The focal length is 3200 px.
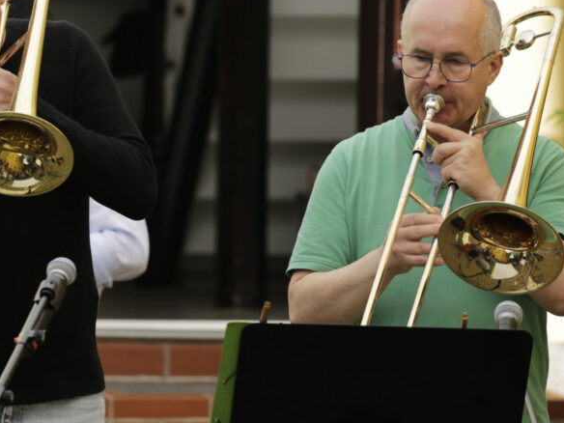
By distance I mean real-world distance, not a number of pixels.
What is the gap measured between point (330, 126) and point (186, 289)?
1.33 meters

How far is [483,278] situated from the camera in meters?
5.52

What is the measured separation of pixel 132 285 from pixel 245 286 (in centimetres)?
149

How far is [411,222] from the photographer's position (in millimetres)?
5479

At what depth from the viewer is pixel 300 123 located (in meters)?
15.4

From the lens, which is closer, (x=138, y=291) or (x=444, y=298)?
(x=444, y=298)

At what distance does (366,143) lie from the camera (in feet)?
19.5

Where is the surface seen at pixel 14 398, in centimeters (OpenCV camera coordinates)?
(-47, 33, 560)

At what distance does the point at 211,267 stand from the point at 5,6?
10.3 metres

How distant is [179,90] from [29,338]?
1126 centimetres

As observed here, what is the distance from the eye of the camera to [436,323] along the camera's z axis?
5.66 metres

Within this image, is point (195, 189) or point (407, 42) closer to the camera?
point (407, 42)

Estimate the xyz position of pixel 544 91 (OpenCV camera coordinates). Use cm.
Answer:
(47, -22, 580)

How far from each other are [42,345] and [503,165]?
2.94 feet

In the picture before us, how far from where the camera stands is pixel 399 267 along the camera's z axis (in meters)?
5.46

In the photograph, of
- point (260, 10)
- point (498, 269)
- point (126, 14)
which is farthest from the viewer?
point (126, 14)

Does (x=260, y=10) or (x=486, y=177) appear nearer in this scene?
(x=486, y=177)

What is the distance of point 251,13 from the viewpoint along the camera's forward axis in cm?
1386

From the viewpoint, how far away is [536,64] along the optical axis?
11452mm

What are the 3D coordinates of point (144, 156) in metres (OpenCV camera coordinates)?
(-0.25, -0.10, 5.87)

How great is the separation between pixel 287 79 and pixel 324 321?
9.56 metres

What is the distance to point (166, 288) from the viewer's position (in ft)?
48.2

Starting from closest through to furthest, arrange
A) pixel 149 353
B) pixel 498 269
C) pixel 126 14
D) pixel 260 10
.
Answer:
pixel 498 269 < pixel 149 353 < pixel 260 10 < pixel 126 14
